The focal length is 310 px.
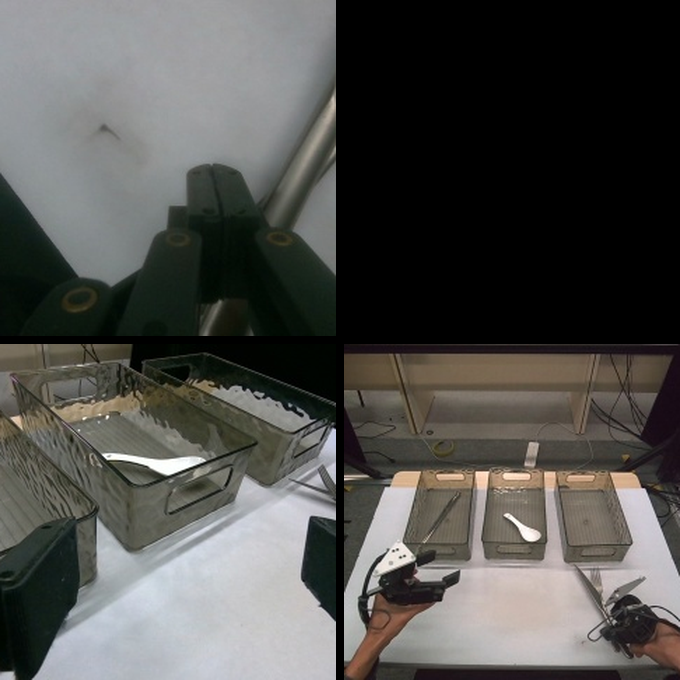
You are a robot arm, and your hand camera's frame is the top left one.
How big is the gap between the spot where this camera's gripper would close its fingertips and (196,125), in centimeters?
2.3

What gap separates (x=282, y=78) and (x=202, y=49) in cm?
3.2

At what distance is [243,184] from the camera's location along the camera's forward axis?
85 mm

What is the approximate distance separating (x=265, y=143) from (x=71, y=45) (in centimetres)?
8.6

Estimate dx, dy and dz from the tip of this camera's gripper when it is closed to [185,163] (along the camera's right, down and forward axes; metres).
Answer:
(-0.008, -0.008, 0.002)

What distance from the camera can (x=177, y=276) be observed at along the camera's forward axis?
0.184 feet

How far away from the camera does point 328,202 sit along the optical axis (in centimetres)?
10.2

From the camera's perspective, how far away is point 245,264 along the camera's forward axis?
71mm

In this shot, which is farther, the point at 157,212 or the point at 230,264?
the point at 157,212

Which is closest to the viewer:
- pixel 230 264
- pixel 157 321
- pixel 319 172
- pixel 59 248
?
pixel 157 321

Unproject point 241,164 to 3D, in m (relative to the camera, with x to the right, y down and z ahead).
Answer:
(0.027, -0.001, 0.109)

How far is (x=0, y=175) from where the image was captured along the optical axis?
0.433 ft

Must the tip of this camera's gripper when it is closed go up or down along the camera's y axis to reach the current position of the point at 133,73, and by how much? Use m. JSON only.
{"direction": "up", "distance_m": 0.043}

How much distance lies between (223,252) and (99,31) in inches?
3.91

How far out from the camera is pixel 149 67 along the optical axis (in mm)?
118

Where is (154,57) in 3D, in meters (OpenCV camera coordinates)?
(-0.005, -0.042, 0.118)

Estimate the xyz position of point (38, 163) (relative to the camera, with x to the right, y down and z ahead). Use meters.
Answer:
(-0.053, -0.002, 0.127)

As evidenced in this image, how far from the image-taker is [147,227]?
11.6 cm

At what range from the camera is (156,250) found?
6.5cm

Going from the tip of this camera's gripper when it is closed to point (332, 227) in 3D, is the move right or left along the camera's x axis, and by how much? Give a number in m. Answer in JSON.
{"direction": "right", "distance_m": 0.042}

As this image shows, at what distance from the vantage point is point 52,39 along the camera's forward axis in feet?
0.419

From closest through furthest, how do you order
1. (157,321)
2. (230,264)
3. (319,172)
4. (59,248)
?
1. (157,321)
2. (230,264)
3. (319,172)
4. (59,248)

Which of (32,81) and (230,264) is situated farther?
(32,81)

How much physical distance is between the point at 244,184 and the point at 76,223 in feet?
0.231

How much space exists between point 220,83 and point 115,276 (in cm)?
8.3

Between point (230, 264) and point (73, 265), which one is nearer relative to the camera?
point (230, 264)
